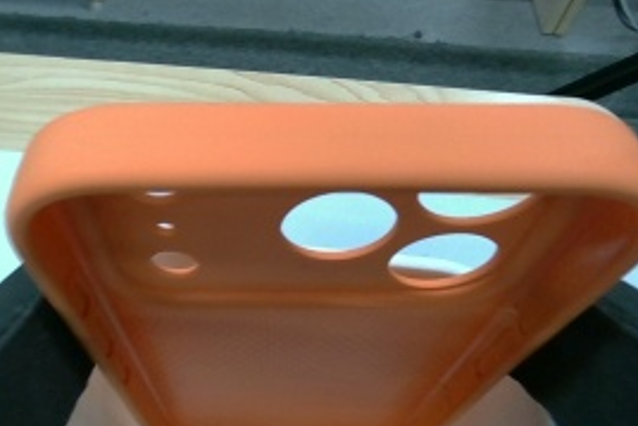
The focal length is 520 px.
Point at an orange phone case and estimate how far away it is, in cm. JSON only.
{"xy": [270, 310], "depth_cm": 8.1}
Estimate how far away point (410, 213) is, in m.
0.064
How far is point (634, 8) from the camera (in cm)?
131.3
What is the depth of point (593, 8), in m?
1.374
